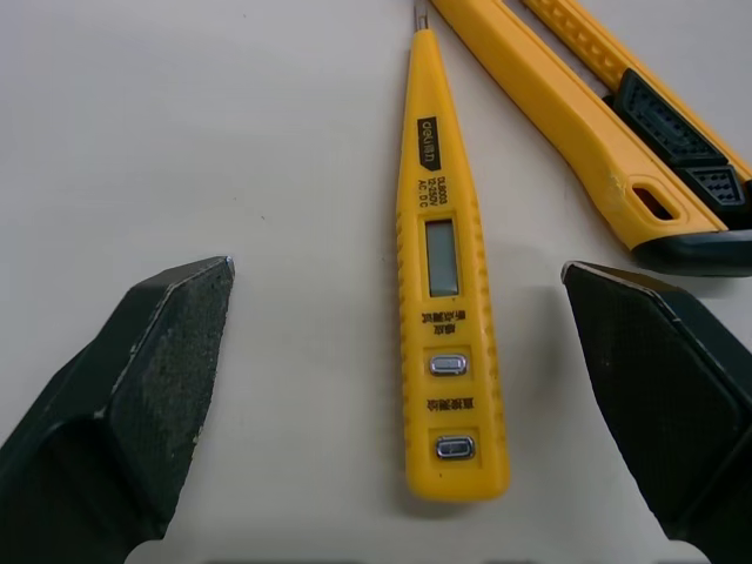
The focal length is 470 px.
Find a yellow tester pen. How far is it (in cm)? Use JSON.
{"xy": [455, 437], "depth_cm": 8.2}
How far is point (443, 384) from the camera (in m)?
0.086
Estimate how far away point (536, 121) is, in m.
0.125
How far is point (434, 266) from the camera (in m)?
0.096
